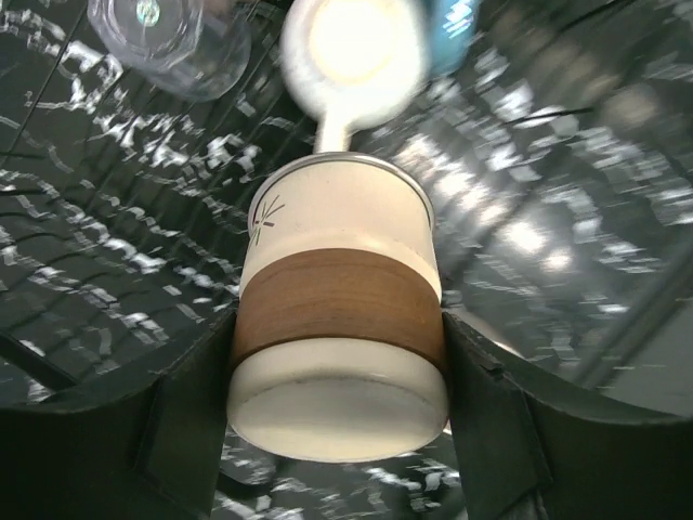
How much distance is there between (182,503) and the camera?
9.5cm

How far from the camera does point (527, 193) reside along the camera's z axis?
372 mm

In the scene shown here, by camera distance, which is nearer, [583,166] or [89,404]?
[89,404]

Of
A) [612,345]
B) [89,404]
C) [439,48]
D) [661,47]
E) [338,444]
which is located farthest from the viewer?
[612,345]

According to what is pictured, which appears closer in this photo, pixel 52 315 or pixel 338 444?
pixel 338 444

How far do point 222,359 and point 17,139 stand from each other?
0.39m

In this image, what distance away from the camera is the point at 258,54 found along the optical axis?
35.2 centimetres

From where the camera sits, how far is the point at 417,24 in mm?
249

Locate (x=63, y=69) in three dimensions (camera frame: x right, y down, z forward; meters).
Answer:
(-0.245, -0.167, 0.359)

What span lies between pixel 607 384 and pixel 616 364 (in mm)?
22

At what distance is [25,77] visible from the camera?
36.1 centimetres

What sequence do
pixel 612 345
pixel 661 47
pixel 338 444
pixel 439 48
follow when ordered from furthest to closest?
pixel 612 345
pixel 661 47
pixel 439 48
pixel 338 444

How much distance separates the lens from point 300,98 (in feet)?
0.90

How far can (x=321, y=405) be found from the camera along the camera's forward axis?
110 mm

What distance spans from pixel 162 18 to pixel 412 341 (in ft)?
0.82

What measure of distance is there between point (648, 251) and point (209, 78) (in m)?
0.40

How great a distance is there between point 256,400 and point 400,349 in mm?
39

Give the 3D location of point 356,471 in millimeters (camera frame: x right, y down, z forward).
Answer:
(9, 219, 442)

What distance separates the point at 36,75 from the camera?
14.19 inches

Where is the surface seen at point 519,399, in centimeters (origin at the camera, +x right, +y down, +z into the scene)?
(3.3, 2.6, 8.2)

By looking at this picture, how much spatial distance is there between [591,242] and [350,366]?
0.36 m

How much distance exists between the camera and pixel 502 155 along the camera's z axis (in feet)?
1.20
